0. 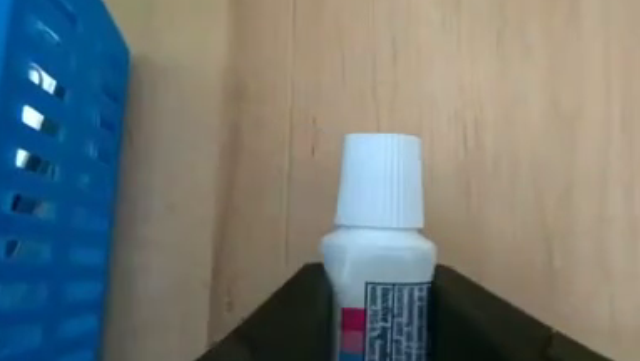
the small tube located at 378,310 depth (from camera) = 9 centimeters
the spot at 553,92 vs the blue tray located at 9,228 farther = the spot at 553,92
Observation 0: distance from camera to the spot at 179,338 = 12 centimeters
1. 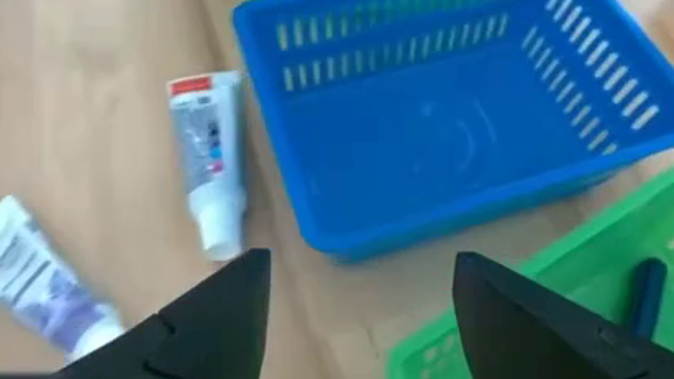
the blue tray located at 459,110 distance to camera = 26 centimeters
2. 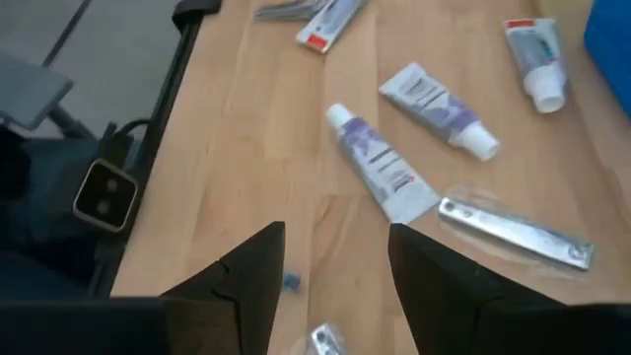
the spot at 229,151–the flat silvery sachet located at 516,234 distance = 21 centimeters
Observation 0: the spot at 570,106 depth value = 12 centimeters
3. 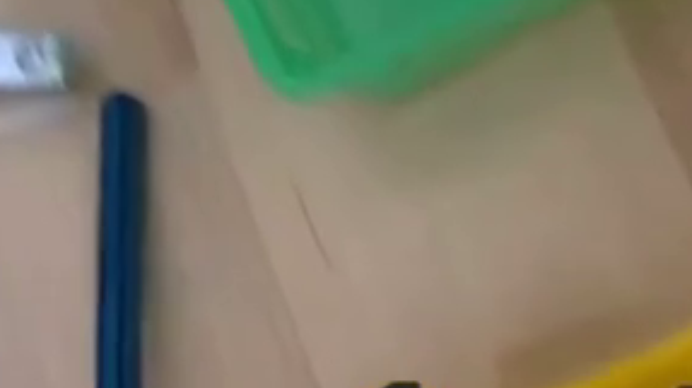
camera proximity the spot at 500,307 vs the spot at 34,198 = the spot at 500,307
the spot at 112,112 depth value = 23 centimeters
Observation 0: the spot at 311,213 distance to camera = 12 centimeters
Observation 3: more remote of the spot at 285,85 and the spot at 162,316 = the spot at 162,316
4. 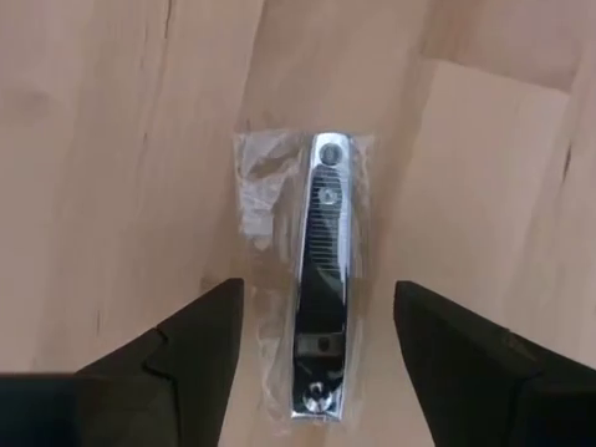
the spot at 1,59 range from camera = 11 centimeters
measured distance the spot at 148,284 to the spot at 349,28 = 9 centimeters
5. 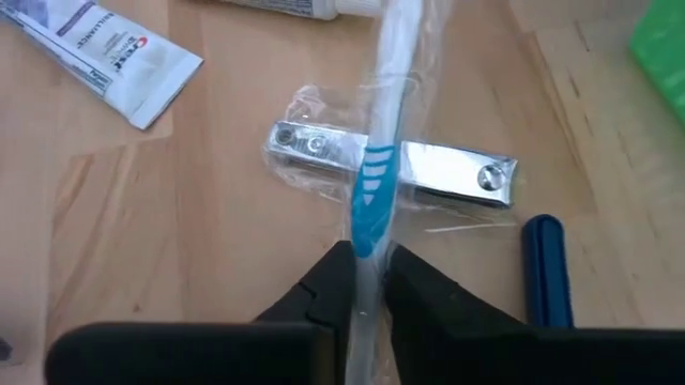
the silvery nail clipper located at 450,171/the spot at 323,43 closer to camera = the silvery nail clipper located at 450,171
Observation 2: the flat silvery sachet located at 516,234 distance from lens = 18 centimeters
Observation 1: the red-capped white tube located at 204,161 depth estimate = 23 centimeters
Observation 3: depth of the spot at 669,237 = 19 centimeters
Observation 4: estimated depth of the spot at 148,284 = 12 centimeters
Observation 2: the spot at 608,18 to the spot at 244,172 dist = 27 centimeters
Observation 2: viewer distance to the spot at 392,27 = 30 centimeters
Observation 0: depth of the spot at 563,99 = 12 centimeters
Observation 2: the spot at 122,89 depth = 158 centimeters
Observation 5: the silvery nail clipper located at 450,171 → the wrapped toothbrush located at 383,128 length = 2 centimeters
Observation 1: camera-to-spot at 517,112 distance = 26 centimeters
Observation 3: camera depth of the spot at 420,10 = 22 centimeters
